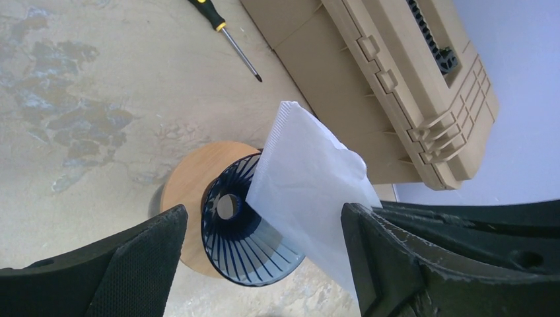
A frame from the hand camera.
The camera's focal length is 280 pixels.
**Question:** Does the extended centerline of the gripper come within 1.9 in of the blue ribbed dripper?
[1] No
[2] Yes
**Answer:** [1] No

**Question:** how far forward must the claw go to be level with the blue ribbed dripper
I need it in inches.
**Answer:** 0.5 in

